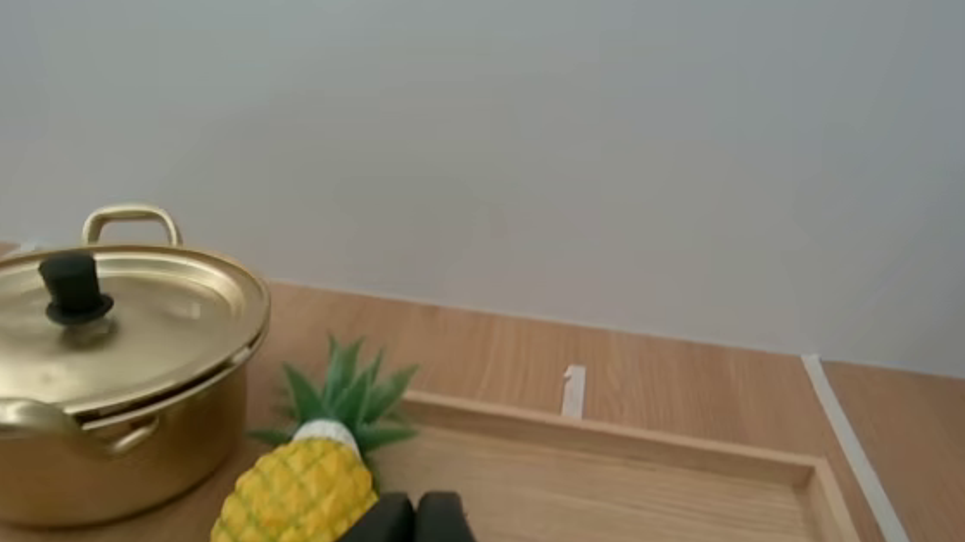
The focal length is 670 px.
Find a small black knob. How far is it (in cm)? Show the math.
Position in the image: (69, 277)
Edges: (69, 252), (83, 323)
Size in pixels = √((83 - 69)² + (323 - 252)²) = 72 px
Physical size ≈ 3.3 cm
Distance from the camera = focal length · physical size / size in pixels = 670 · 3.3 / 72 = 30.7 cm
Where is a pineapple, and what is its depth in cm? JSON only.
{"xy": [311, 487], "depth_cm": 23.4}
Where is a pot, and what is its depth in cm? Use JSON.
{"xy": [94, 359], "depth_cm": 28.1}
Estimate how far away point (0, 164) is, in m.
0.51
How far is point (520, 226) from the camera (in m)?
0.47
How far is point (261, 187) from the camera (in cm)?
48.4
